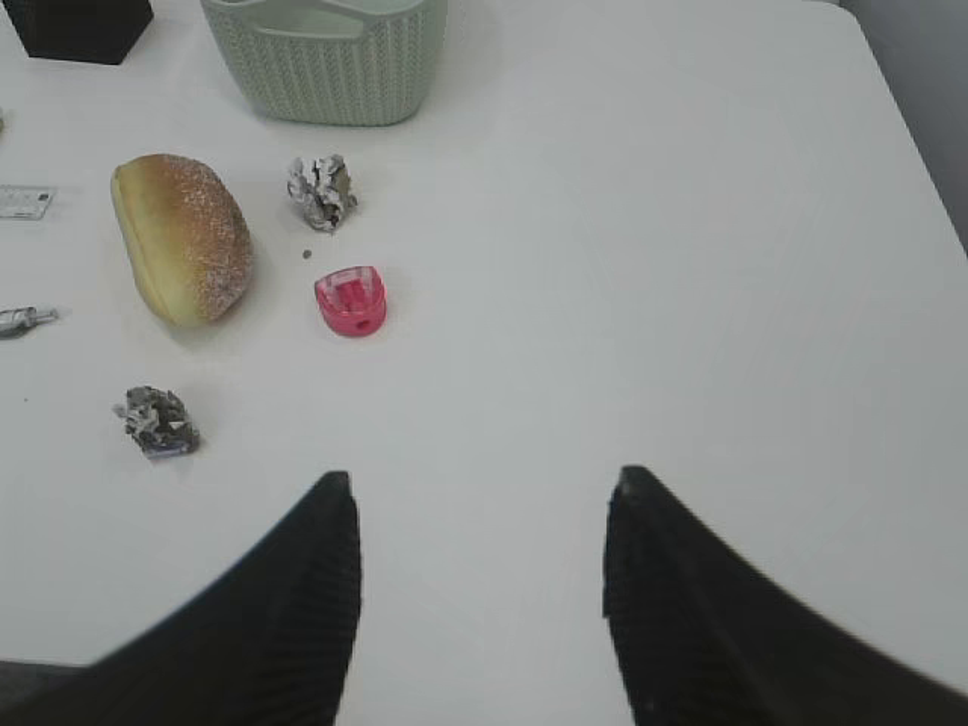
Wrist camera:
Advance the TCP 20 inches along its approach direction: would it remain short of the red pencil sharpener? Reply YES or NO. NO
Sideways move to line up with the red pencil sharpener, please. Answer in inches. left by 2.6
